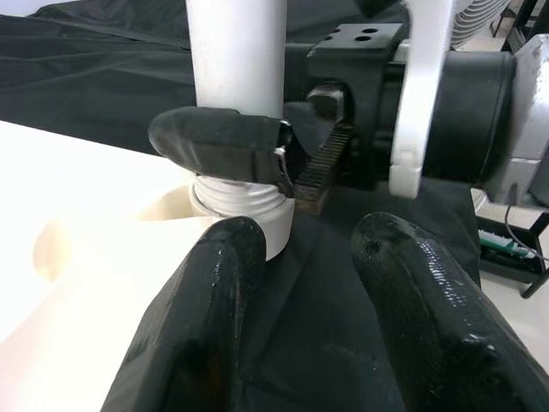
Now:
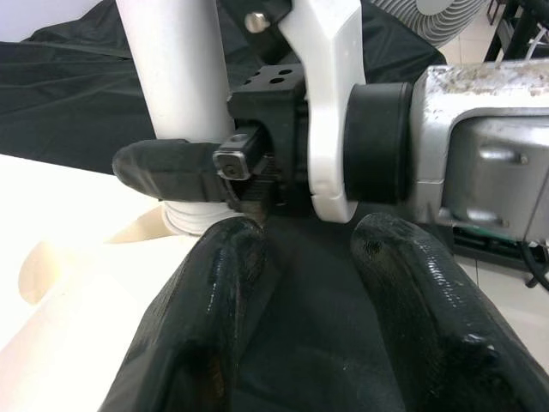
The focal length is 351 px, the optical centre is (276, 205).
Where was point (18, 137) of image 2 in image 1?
[20, 110]
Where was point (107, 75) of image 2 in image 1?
[116, 55]
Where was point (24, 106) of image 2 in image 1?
[27, 79]
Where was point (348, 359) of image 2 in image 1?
[376, 358]
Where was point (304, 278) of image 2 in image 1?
[326, 270]
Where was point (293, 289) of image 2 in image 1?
[315, 282]
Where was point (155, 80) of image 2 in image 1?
moved
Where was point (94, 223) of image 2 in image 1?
[104, 200]
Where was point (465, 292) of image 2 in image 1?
on the gripper
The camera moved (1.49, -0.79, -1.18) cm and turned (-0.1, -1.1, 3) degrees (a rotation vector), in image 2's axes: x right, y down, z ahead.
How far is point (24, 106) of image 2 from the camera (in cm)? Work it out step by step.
Match in image 1: (27, 79)
Lens distortion: small
Corrected for the turn = (27, 79) rotated by (0.1, 1.1, -3) degrees = (31, 93)
Parallax in y = 93 - 106 = -13 px
Pixels from centre = 93 - 205 = -112 px
Depth = (focal length · move down - pixels from centre · move ahead) / parallax = (351 · (-0.79) - (-112) · (-1.18)) / (-13) = (-277.29 - 132.16) / (-13) = -409.45 / (-13) = 31.5 cm
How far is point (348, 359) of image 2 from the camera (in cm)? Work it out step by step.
Match in image 1: (376, 358)
Lens distortion: small
Corrected for the turn = (376, 358) rotated by (0.1, 1.1, -3) degrees = (391, 353)
Parallax in x = 391 - 348 = 43 px
Pixels from centre = 391 - 276 = 115 px
Depth = (focal length · move right - pixels from centre · move ahead) / parallax = (351 · 1.49 - 115 · (-1.18)) / 43 = (522.99 - (-135.7)) / 43 = 658.69 / 43 = 15.3 cm
